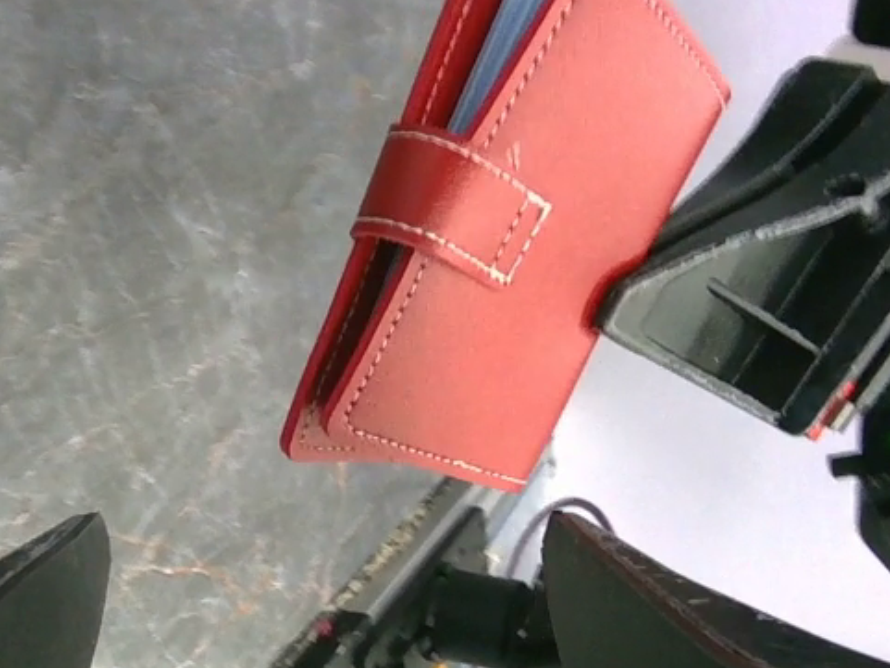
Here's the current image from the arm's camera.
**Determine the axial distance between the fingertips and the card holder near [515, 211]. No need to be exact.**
6 cm

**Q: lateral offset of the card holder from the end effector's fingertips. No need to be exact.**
right by 4 cm

